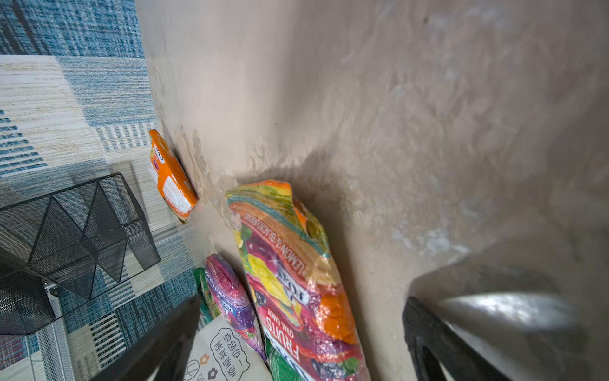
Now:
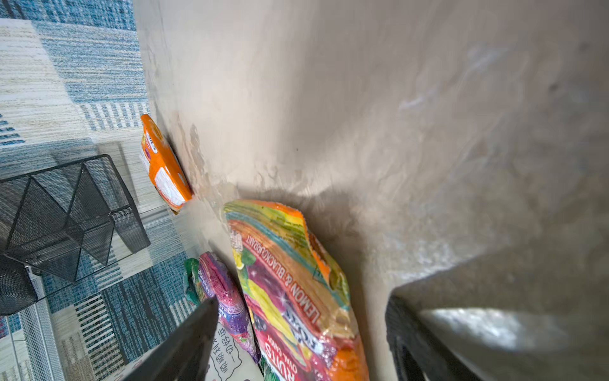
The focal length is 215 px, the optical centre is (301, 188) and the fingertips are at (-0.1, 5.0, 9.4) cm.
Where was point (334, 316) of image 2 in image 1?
[315, 264]
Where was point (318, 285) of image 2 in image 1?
[304, 244]
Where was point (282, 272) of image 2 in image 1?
[273, 236]
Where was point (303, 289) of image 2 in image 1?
[291, 248]
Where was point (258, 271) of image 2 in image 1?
[254, 243]
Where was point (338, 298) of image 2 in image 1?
[318, 248]
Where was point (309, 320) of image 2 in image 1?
[296, 272]
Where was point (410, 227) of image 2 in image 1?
[363, 163]
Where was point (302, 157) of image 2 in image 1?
[281, 129]
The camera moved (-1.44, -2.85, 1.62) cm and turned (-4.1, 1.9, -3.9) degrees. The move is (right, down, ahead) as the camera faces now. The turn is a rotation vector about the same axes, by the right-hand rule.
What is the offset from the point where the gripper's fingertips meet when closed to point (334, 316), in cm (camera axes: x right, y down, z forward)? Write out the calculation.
In image 1: (315, 264)
Lens distortion: small
Without the rotation = (315, 264) rotated by (4.1, -1.9, 3.9) degrees = (303, 248)
Parallax in y = 248 - 316 = -68 px
Pixels from centre = 248 - 188 = 60 px
Depth = (focal length * move down - pixels from centre * move ahead) / parallax = (215 * (-2.85) - 60 * 1.62) / (-68) = (-612.75 - 97.2) / (-68) = -709.95 / (-68) = 10.4 cm
Right of the camera ≈ 1.6 cm
Down from the camera ≈ 5.8 cm
Offset = (right, down, depth) - fingertips = (1.6, 5.8, 10.4) - (-0.1, 5.0, 9.4) = (1.7, 0.8, 1.0) cm
Would the fingertips close on that exact spot? maybe
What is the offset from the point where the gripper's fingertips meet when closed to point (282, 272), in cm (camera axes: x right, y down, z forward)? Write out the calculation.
In image 1: (273, 236)
Lens distortion: small
Without the rotation = (273, 236) rotated by (4.1, -1.9, 3.9) degrees = (263, 218)
Parallax in y = 218 - 272 = -54 px
Pixels from centre = 218 - 188 = 30 px
Depth = (focal length * move down - pixels from centre * move ahead) / parallax = (215 * (-2.85) - 30 * 1.62) / (-54) = (-612.75 - 48.6) / (-54) = -661.35 / (-54) = 12.2 cm
Right of the camera ≈ -1.1 cm
Down from the camera ≈ 4.5 cm
Offset = (right, down, depth) - fingertips = (-1.1, 4.5, 12.2) - (-0.1, 5.0, 9.4) = (-1.0, -0.5, 2.8) cm
Would the fingertips close on that exact spot? no
